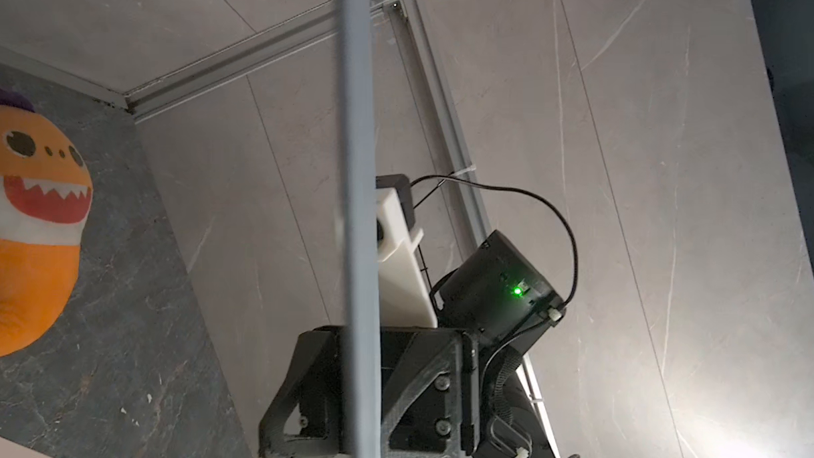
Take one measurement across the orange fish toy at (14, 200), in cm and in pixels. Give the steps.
Physical span ≈ 21.5 cm
Edges: (9, 353), (18, 94)
Apparent span = √((18 − 9)² + (353 − 94)²) = 259 px
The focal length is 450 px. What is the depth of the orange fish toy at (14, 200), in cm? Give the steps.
Distance from the camera = focal length × physical span / apparent span = 450 × 21.5 / 259 = 37.4 cm
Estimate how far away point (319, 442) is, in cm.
22.5
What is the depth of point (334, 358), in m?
0.238
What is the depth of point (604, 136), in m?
0.707
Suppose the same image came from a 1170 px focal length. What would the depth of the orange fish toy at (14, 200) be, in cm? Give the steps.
Distance from the camera = focal length × physical span / apparent span = 1170 × 21.5 / 259 = 97.1 cm
